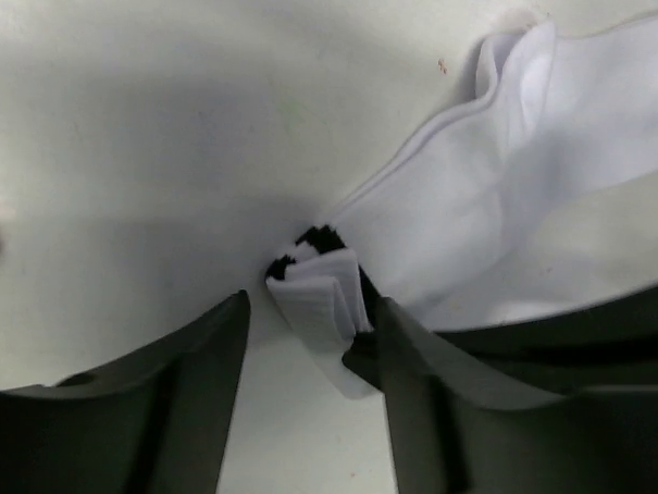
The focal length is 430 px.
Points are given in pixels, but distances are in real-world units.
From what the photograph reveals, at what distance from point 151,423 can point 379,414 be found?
167 millimetres

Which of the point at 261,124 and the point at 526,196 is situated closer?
the point at 261,124

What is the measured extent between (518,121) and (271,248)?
0.12 metres

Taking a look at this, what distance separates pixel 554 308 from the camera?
266 millimetres

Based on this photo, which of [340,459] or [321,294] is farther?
[340,459]

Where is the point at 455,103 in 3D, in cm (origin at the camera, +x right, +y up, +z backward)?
(5.0, 5.7, -16.9)

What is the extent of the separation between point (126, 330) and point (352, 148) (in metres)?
0.10

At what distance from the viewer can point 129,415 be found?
60 millimetres

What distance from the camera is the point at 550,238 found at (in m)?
0.23

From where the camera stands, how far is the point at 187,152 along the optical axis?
0.413ft

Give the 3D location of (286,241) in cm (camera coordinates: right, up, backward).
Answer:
(-1.5, 0.2, -15.3)

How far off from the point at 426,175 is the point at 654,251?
0.798 ft

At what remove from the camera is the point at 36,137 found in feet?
0.35

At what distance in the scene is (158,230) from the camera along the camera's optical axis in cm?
13.0

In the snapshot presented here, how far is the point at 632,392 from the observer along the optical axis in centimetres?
3.3

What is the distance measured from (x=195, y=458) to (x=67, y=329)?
0.07m

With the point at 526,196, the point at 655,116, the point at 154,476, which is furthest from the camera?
the point at 655,116

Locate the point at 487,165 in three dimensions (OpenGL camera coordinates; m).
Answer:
(0.071, 0.036, -0.190)

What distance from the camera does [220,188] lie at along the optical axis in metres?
0.14

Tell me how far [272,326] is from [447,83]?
0.12 metres

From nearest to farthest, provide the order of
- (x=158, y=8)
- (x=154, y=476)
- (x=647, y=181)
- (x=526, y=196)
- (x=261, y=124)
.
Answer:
(x=154, y=476)
(x=158, y=8)
(x=261, y=124)
(x=526, y=196)
(x=647, y=181)

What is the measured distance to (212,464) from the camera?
0.339ft

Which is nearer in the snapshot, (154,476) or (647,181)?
(154,476)
